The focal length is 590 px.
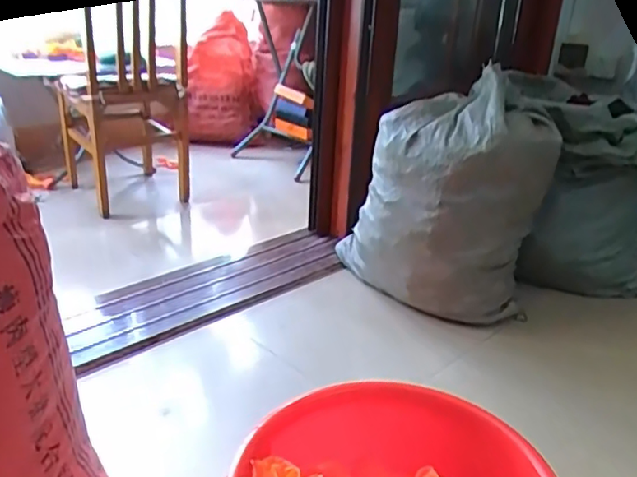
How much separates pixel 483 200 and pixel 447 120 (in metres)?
0.21

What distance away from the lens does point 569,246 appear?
163.4 cm

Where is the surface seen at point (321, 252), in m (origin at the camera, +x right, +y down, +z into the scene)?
(0.010, 0.045, 1.953)

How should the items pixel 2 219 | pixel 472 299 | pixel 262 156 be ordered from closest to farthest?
pixel 2 219
pixel 472 299
pixel 262 156

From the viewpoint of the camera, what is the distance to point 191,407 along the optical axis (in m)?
1.61

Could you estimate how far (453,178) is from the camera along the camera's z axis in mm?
1408

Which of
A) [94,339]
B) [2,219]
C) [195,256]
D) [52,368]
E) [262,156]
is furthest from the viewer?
[262,156]

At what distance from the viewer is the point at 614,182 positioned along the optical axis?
1794mm

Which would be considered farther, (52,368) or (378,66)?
(378,66)

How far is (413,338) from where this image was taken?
1658 mm

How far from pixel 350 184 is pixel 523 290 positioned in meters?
0.67

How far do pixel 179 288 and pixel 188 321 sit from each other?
12.7 cm

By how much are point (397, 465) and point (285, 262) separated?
1.17m

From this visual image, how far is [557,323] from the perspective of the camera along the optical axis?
1.58 meters

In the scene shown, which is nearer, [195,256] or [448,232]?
[448,232]

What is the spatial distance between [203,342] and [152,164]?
47.60 inches

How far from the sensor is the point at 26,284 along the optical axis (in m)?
0.65

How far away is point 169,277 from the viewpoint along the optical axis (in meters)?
1.71

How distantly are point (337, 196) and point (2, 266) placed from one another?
4.871 feet

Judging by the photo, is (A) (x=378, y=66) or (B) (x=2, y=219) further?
(A) (x=378, y=66)

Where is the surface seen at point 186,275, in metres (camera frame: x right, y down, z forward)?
(-0.386, 0.107, 1.723)

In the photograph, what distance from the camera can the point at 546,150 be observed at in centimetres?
139.4

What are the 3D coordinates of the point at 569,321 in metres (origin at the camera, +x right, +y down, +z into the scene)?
(0.674, 0.225, 1.585)
